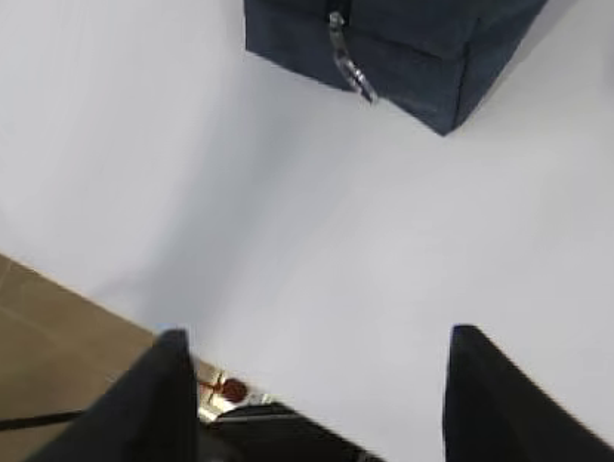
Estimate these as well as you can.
> Give me the depth of the surface at (x=190, y=52). (Unit: mm)
around 448mm
> depth of the surface at (x=172, y=446)
(Unit: mm)
around 103mm
> What depth would a depth sensor at the camera report for the surface at (x=261, y=428) (mm)?
around 1035mm
> how far away is the surface at (x=24, y=388) from the camera in this shot
(Unit: mm)
around 1339mm
> Looking at this photo, would you say the surface at (x=407, y=406) is nearer to the camera than the surface at (x=302, y=434)?
yes
> In the actual world, the surface at (x=302, y=434) is how far from the surface at (x=261, y=428) (mm)?
around 64mm
